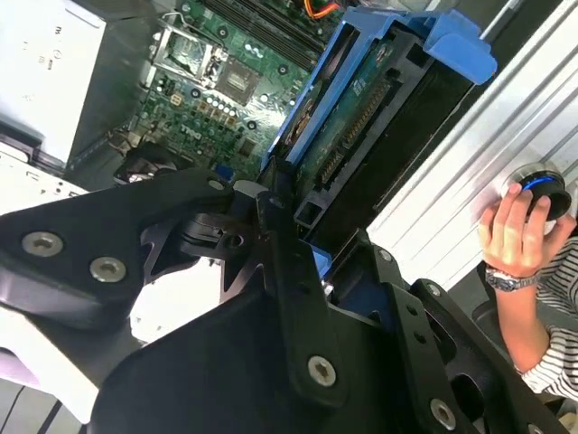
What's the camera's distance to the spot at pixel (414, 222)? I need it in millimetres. approx. 526 millimetres
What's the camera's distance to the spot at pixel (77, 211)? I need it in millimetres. approx. 75 millimetres
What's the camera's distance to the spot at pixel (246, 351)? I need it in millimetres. approx. 69 millimetres
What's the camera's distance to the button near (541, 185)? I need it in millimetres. approx. 447 millimetres
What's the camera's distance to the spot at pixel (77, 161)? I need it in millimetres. approx. 333 millimetres
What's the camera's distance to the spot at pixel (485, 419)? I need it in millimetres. approx. 84 millimetres
